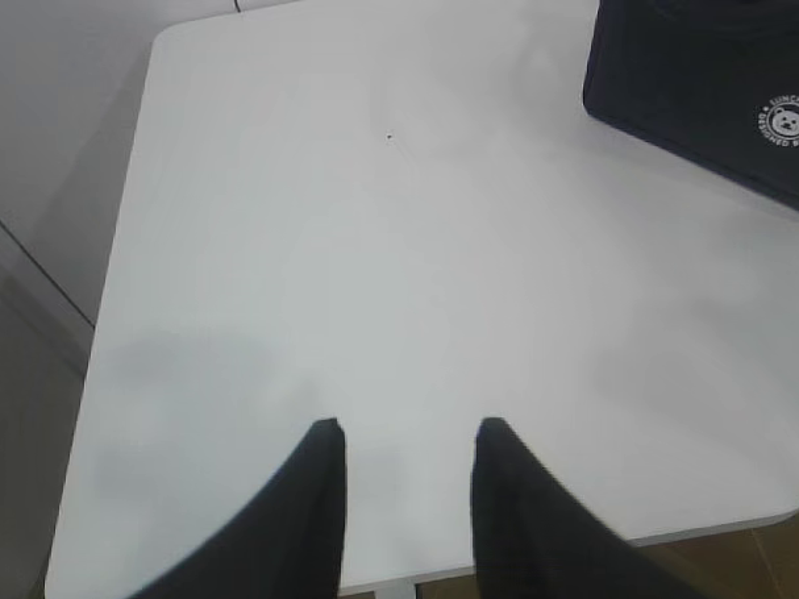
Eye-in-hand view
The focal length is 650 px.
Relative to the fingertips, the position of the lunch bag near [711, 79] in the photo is higher.
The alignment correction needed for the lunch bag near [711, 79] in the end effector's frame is 7 inches to the right and 2 inches up.
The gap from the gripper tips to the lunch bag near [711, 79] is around 14 inches.
